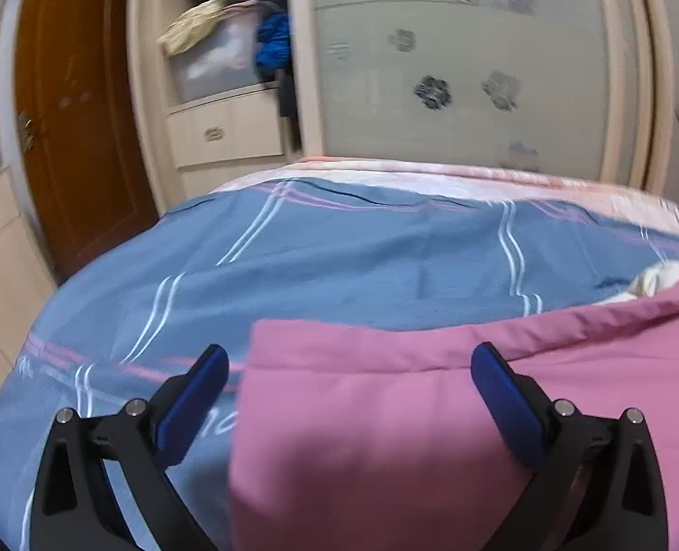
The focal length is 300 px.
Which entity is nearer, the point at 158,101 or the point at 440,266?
the point at 440,266

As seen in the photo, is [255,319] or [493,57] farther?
[493,57]

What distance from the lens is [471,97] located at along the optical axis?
51.3cm

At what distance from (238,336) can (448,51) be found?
66.1cm

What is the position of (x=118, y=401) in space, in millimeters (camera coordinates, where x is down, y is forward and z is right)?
(90, 148, -155)

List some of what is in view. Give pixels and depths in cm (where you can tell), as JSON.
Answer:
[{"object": "large pink garment", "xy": [420, 417]}, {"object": "brown door", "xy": [75, 116]}, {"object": "blue striped sheet", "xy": [348, 264], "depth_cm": 26.3}]

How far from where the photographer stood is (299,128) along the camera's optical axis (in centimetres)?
70.6

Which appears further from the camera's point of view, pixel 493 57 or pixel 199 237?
pixel 493 57

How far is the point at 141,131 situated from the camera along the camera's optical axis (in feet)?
2.34

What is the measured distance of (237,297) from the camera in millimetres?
232

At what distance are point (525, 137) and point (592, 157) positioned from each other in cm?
20.3

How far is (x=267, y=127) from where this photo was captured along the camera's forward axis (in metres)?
0.72

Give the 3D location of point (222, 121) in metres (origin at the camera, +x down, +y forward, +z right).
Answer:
(-0.455, 0.743, -0.353)

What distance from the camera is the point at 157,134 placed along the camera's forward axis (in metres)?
0.77

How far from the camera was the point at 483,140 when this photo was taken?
56.1 centimetres

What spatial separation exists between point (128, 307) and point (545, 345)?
0.34 meters

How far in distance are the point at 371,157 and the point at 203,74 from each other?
60.3cm

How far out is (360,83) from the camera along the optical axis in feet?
1.84
